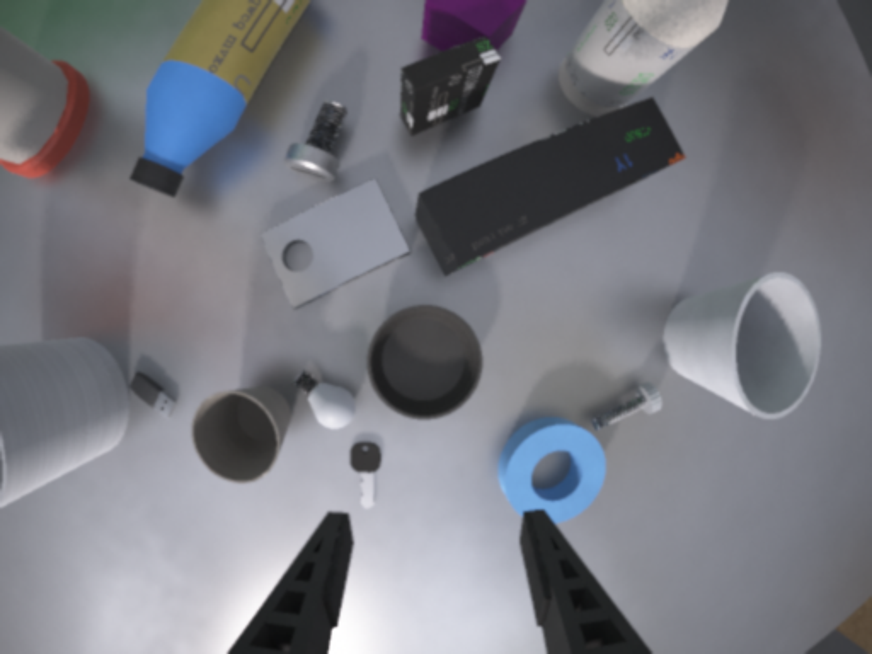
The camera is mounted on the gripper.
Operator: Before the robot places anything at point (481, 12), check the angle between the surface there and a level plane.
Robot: 0°
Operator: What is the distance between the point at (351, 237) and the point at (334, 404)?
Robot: 9.0cm
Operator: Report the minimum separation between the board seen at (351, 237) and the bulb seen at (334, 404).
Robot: 3.3cm
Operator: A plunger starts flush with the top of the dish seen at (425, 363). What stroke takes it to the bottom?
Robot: 1.6cm
